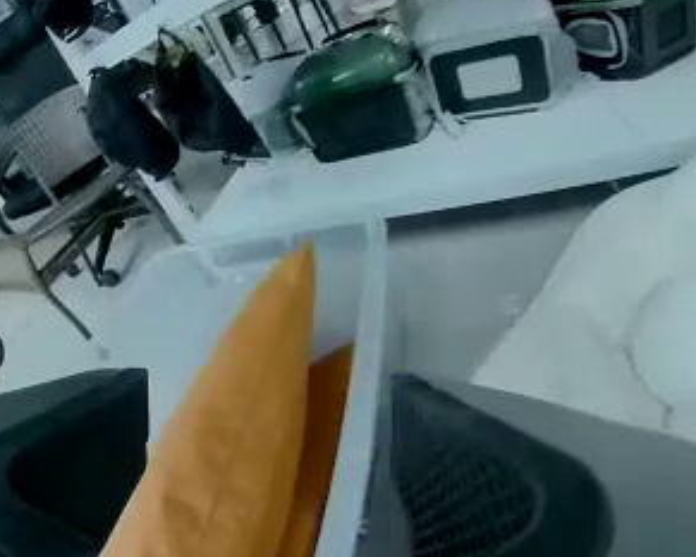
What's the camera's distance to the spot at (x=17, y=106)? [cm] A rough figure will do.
106 cm.
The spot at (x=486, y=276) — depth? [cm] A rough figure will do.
70 cm, roughly.
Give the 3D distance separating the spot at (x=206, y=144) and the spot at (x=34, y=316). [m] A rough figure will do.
About 1.27 m, straight-line.
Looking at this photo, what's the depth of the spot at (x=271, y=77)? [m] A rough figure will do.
Maybe 0.82 m.
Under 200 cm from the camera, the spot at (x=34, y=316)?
Yes.
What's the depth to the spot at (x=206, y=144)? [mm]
Somewhere near 570 mm.
